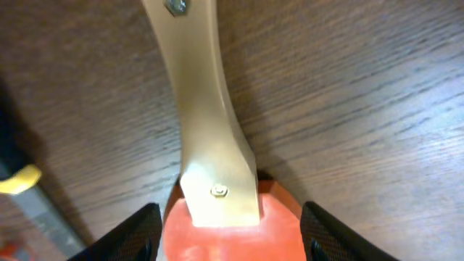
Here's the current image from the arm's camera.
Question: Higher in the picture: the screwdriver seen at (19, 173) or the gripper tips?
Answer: the screwdriver seen at (19, 173)

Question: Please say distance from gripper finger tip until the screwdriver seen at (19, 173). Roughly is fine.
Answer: 11 cm

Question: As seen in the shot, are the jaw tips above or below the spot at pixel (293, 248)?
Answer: above

